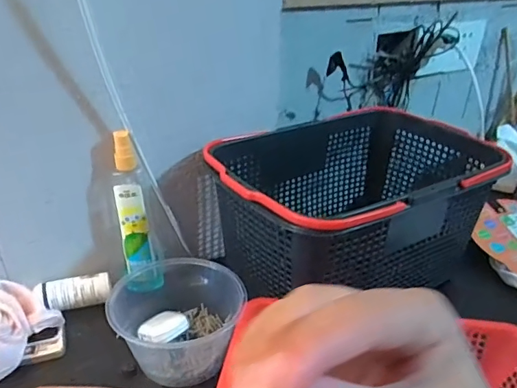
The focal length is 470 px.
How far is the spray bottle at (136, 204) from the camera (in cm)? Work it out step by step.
Opposite edges: (121, 129), (147, 292)
Real size ≈ 21.4 cm
Size in the image = √((147 − 121)² + (292 − 129)²) = 165 px
Depth = focal length × real size / size in the image = 470 × 21.4 / 165 = 61.0 cm
